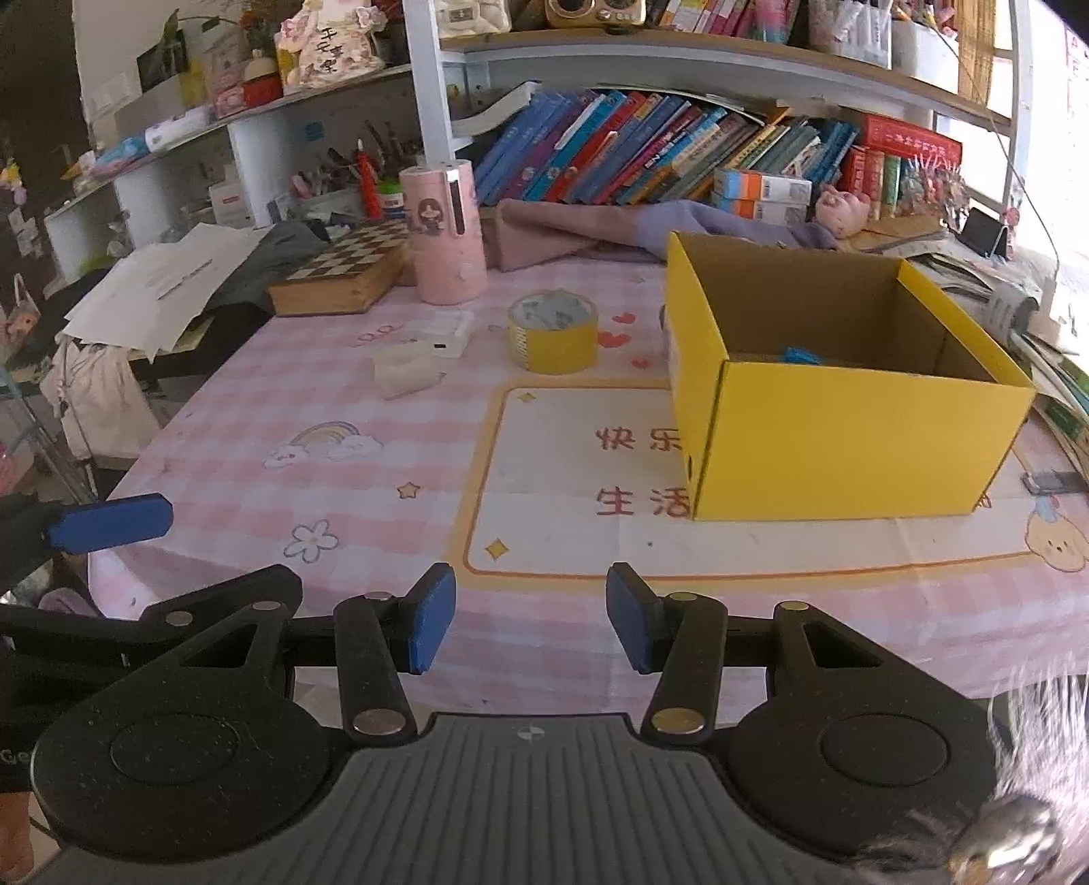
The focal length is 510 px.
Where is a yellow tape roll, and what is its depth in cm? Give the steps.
Location: (553, 332)
Edge pixels: (508, 332), (597, 332)
Size in the image = 597 - 508 = 89 px
Actual size ~ 7.8 cm
Depth = focal length * actual size / size in the image = 510 * 7.8 / 89 = 44.7 cm
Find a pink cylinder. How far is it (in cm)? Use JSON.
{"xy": [446, 230], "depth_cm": 51.5}
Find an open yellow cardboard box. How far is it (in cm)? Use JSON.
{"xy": [844, 423], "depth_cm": 24.1}
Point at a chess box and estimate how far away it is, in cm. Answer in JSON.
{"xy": [341, 273], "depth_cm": 57.2}
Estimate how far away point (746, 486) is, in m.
0.283
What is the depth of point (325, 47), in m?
0.522
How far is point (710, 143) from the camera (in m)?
0.637
